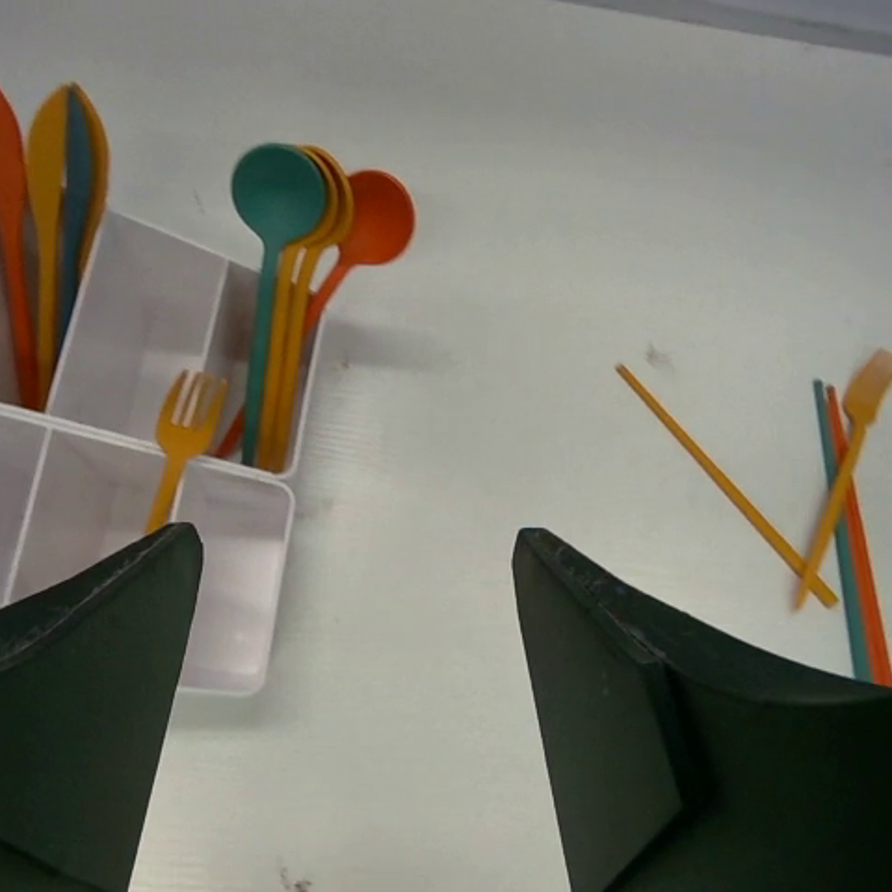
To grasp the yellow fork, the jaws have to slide left.
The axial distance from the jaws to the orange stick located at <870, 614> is 11.6 centimeters.
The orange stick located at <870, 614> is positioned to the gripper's right.
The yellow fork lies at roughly 29.4 centimeters from the camera.
